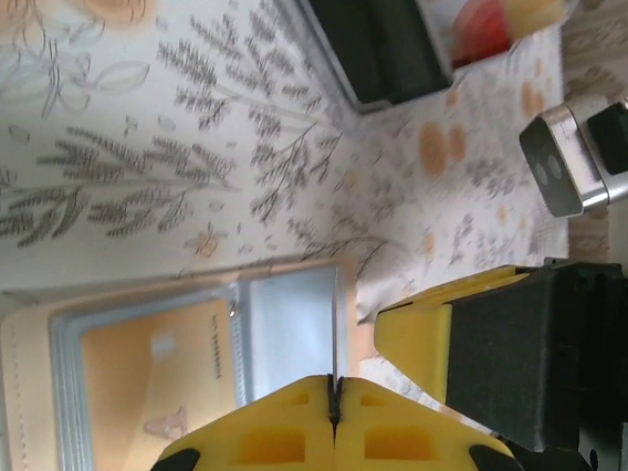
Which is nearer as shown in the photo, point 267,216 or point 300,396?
point 300,396

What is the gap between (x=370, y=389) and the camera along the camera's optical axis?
8.1cm

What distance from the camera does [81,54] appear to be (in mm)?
142

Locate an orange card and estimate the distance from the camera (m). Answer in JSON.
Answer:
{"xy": [149, 406], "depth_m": 0.147}

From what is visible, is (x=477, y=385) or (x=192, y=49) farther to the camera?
(x=192, y=49)

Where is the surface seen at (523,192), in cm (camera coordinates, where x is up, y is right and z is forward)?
(4.4, 21.8, 44.0)

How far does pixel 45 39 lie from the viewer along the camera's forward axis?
13.5 centimetres

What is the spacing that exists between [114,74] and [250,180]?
66 mm

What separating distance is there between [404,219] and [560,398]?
0.157 m

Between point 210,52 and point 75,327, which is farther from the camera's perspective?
point 210,52

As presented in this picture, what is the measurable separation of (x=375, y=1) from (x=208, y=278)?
5.49 inches

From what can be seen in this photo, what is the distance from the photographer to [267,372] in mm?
191

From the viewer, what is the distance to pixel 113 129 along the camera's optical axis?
5.89 inches

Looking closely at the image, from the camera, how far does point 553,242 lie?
0.515 meters

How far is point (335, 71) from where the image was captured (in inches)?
8.99

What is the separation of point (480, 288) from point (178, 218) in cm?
11.7

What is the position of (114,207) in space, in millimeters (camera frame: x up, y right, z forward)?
(10, -69, 150)

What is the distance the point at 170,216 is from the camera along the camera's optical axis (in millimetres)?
165
